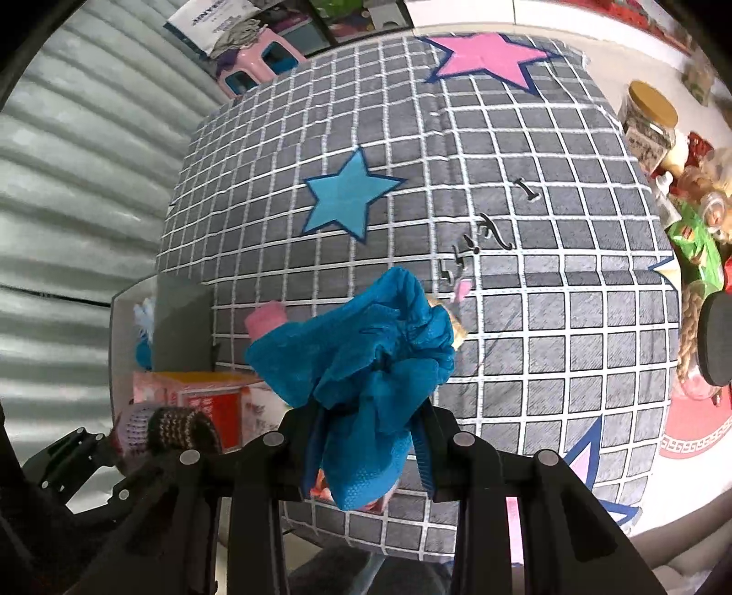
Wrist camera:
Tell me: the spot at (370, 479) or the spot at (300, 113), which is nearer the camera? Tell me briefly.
Should be the spot at (370, 479).

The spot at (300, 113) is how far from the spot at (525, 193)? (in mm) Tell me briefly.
Best guess: 353 millimetres.

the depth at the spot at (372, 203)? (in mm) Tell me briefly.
It's about 294 millimetres away.

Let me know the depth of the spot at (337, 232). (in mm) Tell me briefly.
About 305 millimetres.

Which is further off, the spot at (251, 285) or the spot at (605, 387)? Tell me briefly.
Looks like the spot at (251, 285).

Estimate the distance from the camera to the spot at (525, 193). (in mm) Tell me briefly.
Its depth is about 236 millimetres.

